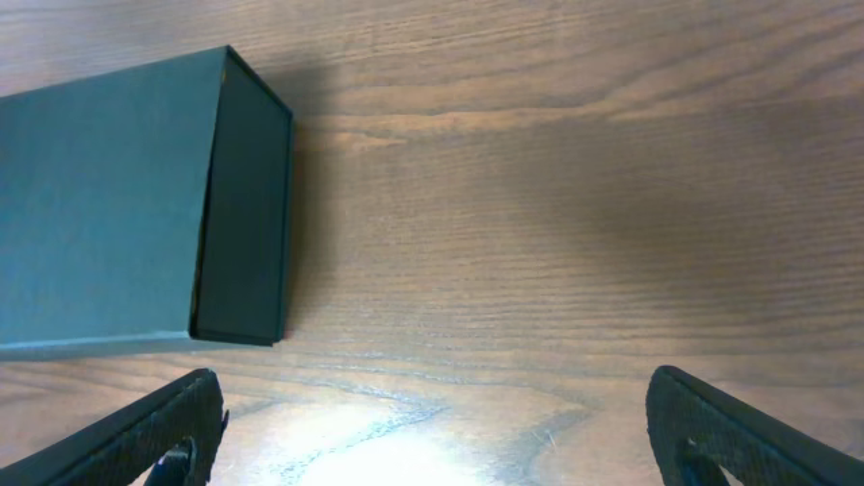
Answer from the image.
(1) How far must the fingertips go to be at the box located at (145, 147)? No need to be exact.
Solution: 0.25 meters
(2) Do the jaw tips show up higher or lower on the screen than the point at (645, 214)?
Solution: lower
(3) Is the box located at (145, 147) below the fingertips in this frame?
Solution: no
